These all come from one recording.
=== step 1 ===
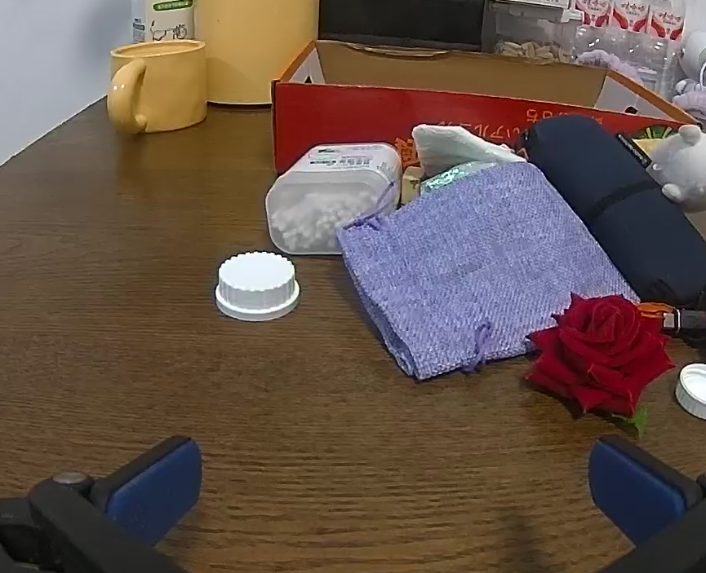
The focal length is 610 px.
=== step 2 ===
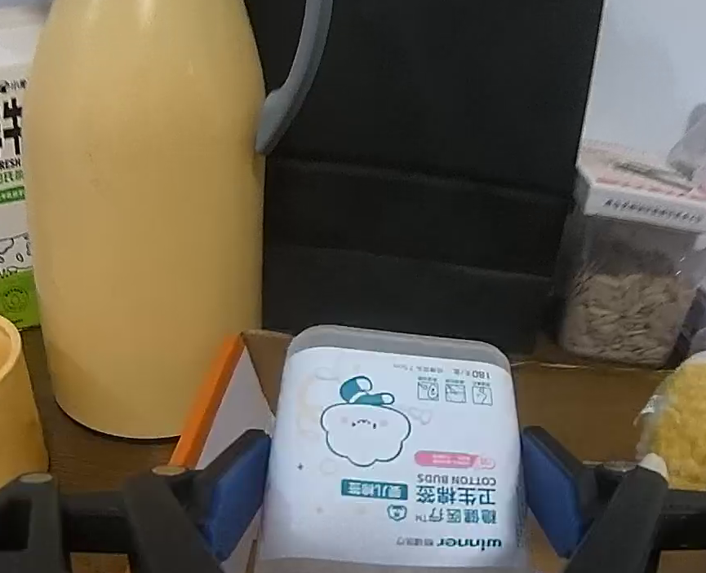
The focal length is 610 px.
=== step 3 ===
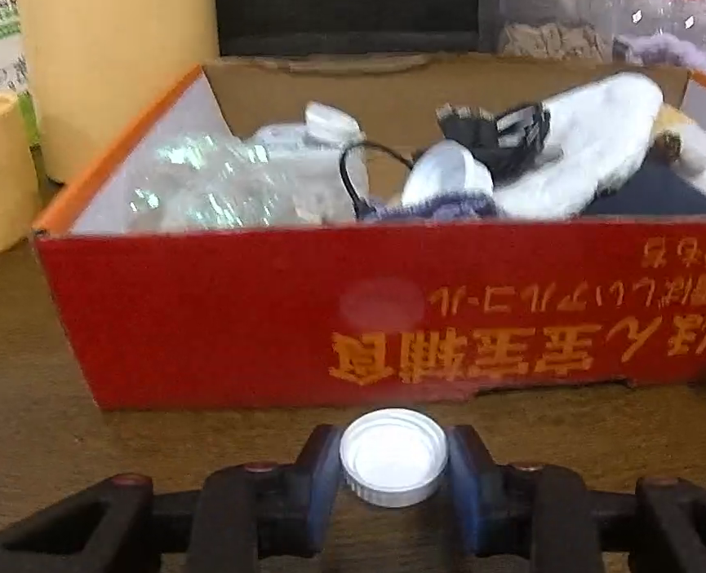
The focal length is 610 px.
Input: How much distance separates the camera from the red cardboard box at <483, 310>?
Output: It's 174 millimeters away.
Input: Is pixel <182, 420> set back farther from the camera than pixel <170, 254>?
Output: yes
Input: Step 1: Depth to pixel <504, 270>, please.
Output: Estimated at 281 millimeters.
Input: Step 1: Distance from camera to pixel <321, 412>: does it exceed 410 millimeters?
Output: no
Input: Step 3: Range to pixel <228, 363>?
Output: The depth is 186 millimeters.
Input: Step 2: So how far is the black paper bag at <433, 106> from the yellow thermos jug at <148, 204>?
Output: Straight line: 209 millimeters.
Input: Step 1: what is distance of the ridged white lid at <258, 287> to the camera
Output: The ridged white lid at <258, 287> sits about 278 millimeters away.
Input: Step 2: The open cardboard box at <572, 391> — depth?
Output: Maybe 310 millimeters.
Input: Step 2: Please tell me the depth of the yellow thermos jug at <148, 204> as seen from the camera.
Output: Approximately 276 millimeters.
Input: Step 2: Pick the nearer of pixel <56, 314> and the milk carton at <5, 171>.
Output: Going with pixel <56, 314>.
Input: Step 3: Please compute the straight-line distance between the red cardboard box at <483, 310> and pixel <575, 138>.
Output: Looks like 105 millimeters.
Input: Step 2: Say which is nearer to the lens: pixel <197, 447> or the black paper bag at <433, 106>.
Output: That's pixel <197, 447>.
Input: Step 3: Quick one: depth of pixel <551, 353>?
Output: Estimated at 185 millimeters.
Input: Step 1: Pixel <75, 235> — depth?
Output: It's 353 millimeters away.
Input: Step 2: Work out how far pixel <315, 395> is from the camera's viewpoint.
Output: It's roughly 131 millimeters from the lens.
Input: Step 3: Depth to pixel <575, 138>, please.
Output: I'd say 233 millimeters.
